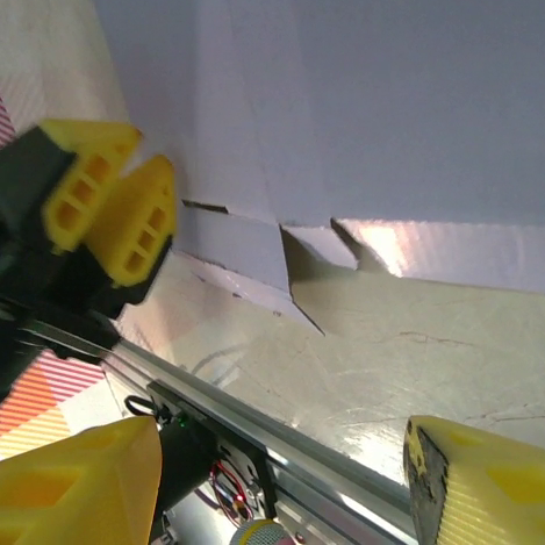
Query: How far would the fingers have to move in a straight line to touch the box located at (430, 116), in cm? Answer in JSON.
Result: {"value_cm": 10.6}
